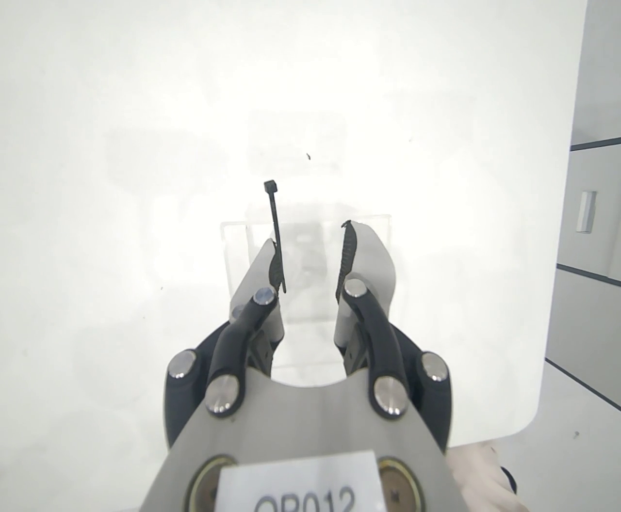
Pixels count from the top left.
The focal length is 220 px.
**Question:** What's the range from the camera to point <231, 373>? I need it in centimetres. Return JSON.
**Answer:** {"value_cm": 6.0}

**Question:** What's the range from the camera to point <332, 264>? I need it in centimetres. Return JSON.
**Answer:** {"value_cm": 16.8}

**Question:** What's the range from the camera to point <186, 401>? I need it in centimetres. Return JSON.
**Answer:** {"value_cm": 6.1}

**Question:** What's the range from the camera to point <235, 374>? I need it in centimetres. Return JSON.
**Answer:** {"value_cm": 6.0}

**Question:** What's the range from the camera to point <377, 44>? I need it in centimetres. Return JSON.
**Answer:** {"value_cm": 13.8}

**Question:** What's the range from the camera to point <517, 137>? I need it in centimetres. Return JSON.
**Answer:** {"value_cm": 15.8}

